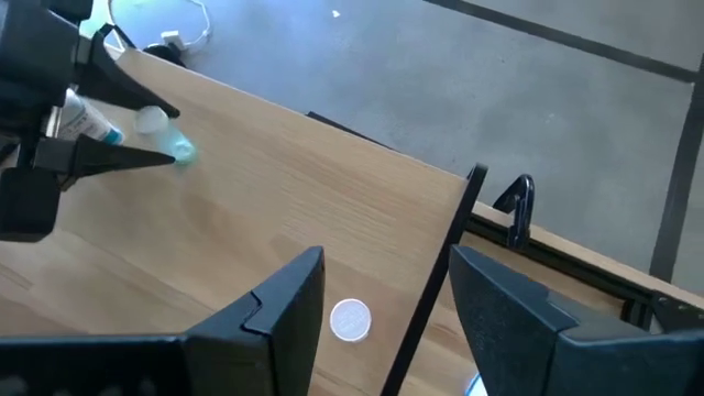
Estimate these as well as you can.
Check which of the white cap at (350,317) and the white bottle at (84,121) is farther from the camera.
The white bottle lies farther out.

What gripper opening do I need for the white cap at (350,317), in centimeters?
Approximately 2.6 centimeters.

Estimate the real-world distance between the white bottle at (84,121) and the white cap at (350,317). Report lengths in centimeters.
Somewhere around 28.3 centimeters.

